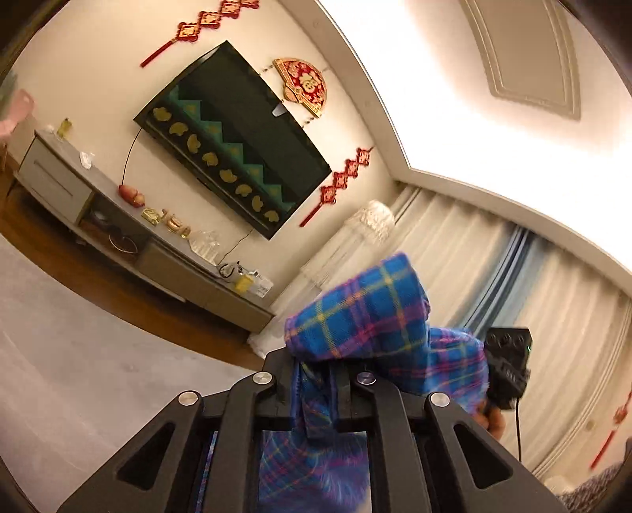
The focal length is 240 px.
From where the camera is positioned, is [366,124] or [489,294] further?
[366,124]

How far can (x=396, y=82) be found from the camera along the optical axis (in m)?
1.496

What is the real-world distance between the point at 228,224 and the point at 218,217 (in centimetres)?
10.9

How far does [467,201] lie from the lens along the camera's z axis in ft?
6.579

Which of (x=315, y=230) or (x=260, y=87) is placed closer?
(x=260, y=87)

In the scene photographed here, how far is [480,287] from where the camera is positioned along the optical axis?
1.664 metres

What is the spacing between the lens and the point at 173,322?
4.817 ft

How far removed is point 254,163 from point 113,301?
1352 mm

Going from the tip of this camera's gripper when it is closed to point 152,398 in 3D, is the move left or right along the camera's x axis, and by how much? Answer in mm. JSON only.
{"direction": "left", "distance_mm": 315}

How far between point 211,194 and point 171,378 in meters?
1.523

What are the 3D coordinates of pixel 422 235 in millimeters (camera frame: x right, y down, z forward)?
(1064, -328, 2210)

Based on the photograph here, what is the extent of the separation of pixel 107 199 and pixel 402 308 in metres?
1.534

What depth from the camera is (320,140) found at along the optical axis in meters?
1.971

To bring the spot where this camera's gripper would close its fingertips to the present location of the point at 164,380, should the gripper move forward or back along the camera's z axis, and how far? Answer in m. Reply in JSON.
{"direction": "forward", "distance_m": 0.303}

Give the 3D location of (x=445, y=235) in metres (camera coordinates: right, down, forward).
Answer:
(1.249, -0.318, 2.058)

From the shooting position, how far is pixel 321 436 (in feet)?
0.305

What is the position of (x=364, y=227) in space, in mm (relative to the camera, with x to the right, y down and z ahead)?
(469, -374, 2175)

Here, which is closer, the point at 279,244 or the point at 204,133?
the point at 204,133

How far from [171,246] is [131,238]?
29.5 centimetres

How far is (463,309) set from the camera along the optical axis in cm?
167.0

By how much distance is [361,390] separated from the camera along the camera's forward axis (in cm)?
7.8

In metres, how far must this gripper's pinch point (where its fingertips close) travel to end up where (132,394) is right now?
0.442

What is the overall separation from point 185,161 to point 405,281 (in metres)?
1.729

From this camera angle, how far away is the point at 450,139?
1.630 m

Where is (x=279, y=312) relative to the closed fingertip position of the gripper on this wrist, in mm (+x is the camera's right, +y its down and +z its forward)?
(-296, 352, 2030)
